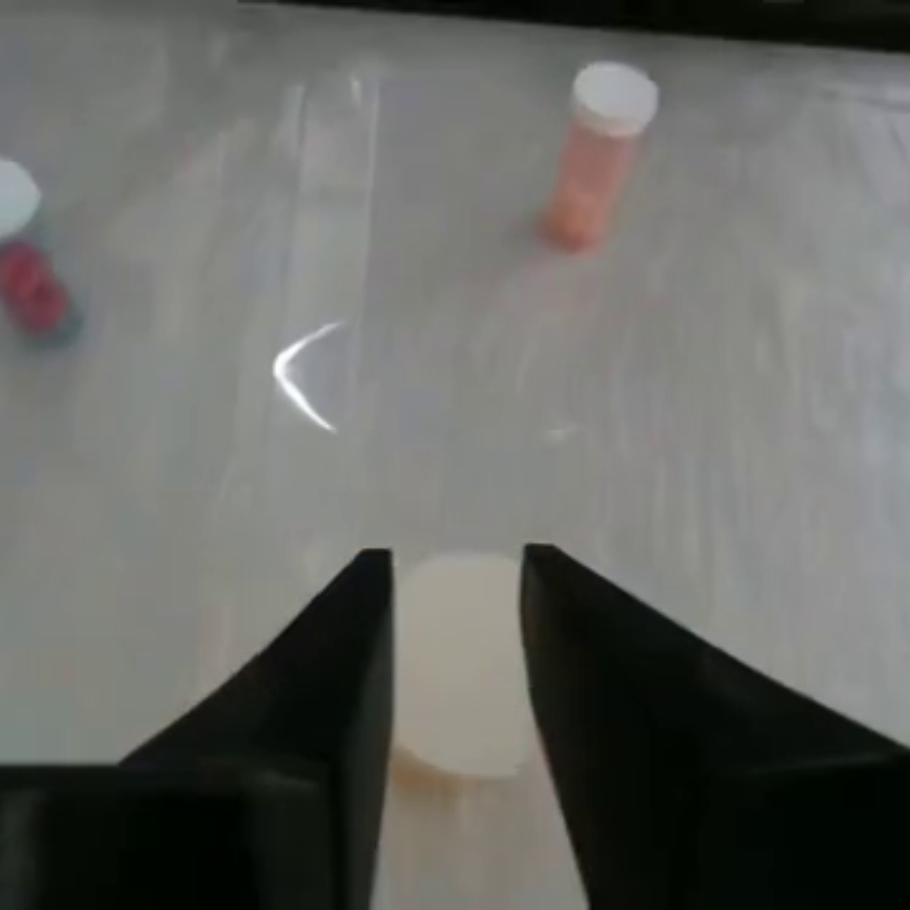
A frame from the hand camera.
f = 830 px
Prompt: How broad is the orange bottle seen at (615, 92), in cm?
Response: Looks like 2.1 cm.

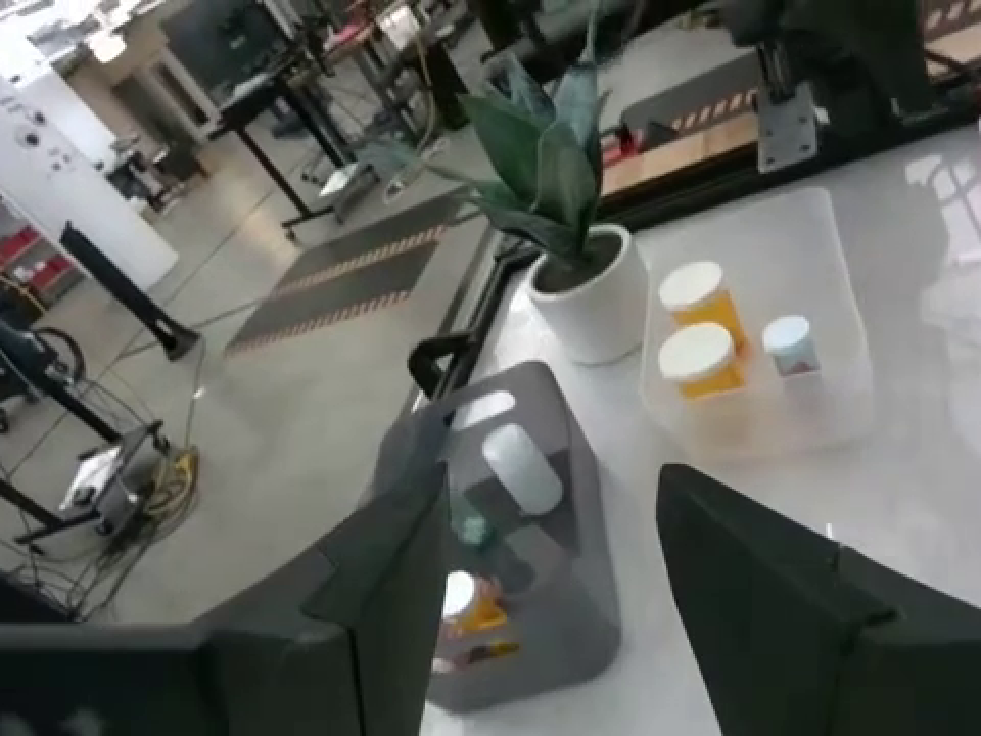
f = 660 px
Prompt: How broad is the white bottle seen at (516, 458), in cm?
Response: Looks like 3.3 cm.

